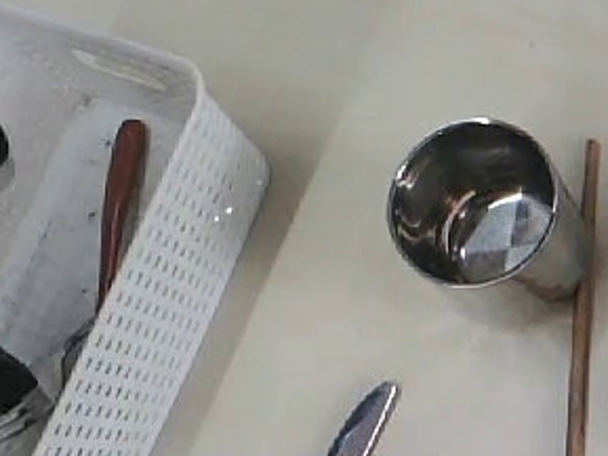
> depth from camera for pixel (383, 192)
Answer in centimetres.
Roughly 49.1 centimetres from the viewpoint.
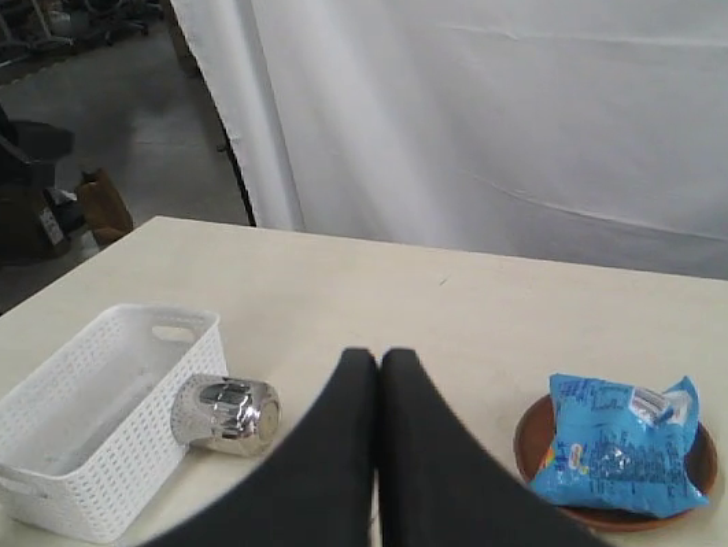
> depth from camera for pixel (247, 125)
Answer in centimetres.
Roughly 125.0 centimetres from the viewpoint.
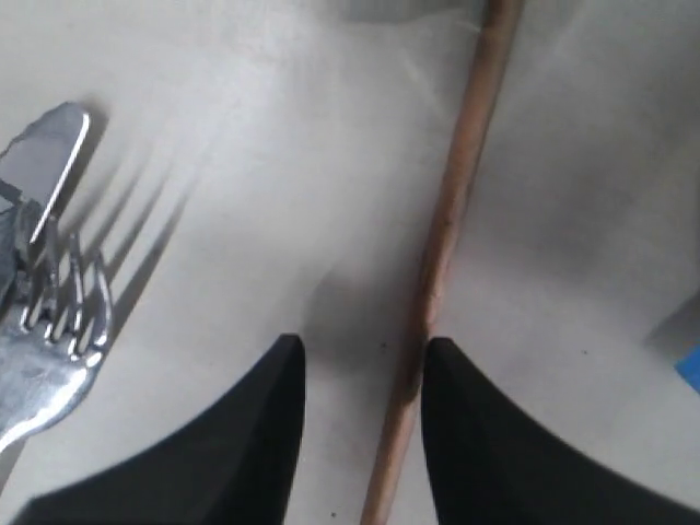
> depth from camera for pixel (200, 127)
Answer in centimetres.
Roughly 11.7 centimetres from the viewpoint.
